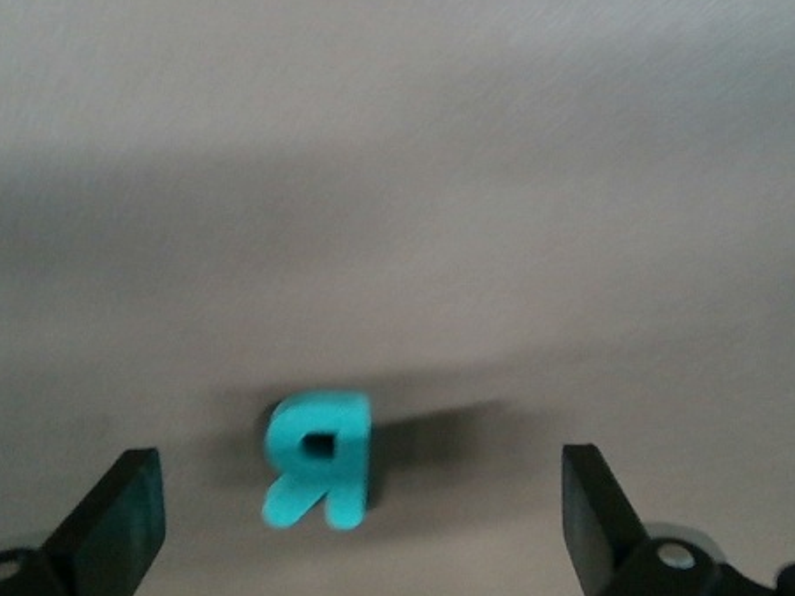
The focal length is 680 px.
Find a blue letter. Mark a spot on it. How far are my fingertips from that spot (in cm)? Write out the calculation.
Where the fingertips would meet: at (363, 456), depth ≈ 16.4 cm
Blue letter: at (317, 442), depth ≈ 17.3 cm
Forward = object depth - fingertip depth = 17.3 - 16.4 = 0.9 cm
Right of the fingertips ≈ -1.2 cm
Down from the fingertips ≈ 0.0 cm
Distance = √(forward² + right² + down²) = √(0.9² + (-1.2)² + 0.0²) = 1.5 cm
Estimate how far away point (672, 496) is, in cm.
18.3
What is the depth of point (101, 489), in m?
0.129
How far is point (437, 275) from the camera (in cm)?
17.1
